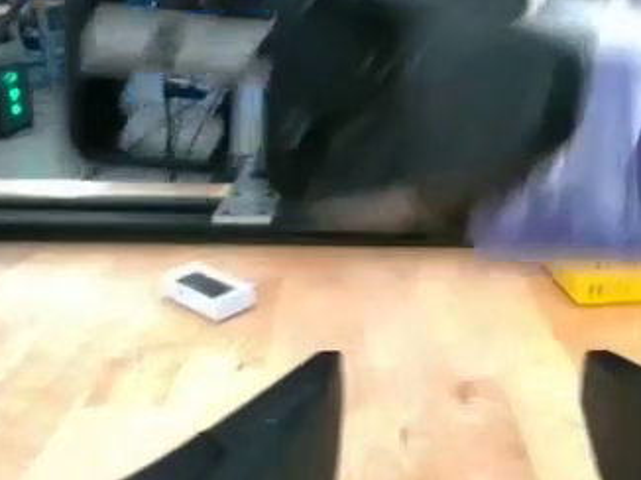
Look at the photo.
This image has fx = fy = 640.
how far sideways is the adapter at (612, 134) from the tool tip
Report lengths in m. 0.019 metres right.
